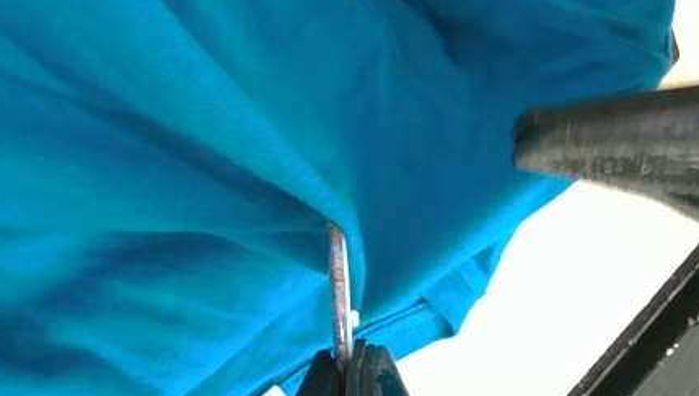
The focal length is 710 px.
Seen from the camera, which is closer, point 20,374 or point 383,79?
point 20,374

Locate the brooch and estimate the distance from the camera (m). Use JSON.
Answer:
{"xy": [339, 287], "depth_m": 0.136}

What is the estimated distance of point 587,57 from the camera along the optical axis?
0.20 meters

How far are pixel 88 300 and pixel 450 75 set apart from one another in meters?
0.11

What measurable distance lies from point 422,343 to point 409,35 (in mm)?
114

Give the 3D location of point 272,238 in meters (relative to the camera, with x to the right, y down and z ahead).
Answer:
(-0.020, 0.011, 0.187)

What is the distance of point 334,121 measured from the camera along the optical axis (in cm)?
19.2

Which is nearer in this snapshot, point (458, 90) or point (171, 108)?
point (171, 108)

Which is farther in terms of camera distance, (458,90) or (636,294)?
(636,294)

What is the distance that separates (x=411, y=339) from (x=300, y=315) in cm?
5.4

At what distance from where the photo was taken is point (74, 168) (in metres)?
0.16

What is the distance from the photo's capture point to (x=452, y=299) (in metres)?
0.25

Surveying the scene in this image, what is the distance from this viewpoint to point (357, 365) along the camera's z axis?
0.421 feet

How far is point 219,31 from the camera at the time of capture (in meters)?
0.18

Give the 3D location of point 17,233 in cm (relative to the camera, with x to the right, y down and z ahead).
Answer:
(-8.1, 0.9, 17.1)

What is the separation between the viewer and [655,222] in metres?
0.31

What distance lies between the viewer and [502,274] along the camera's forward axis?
0.27 m

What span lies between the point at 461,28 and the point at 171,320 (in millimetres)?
113
